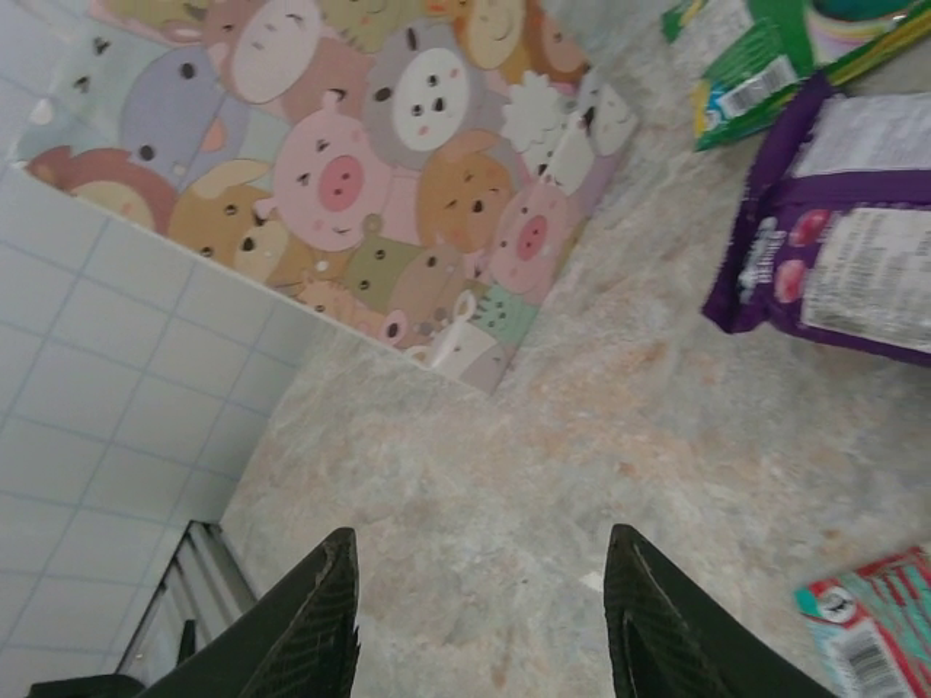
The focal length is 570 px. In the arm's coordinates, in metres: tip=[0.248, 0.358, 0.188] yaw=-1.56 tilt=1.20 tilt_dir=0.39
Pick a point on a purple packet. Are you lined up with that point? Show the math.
Purple packet: pixel (829, 250)
Spot straight below the gripper: (814, 642)
Offset right in the picture ≈ 0.054 m
Offset up in the picture ≈ 0.125 m
Picture right, in the arm's axes = (cos(yaw), sin(yaw)) = (cos(-1.56), sin(-1.56)) = (0.011, -1.000)
Picture up, in the arm's axes = (-sin(yaw), cos(yaw)) = (1.000, 0.011)
Move = offset right × picture right + offset up × picture up = 0.054 × (0.011, -1.000) + 0.125 × (1.000, 0.011) = (0.126, -0.053) m
Target = tip + move = (0.248, 0.358) + (0.126, -0.053) = (0.374, 0.305) m
Length of the move = √(0.126² + (-0.053)²) = 0.137 m
Lined up (within 0.02 m)? 0.137 ≥ 0.02, so no
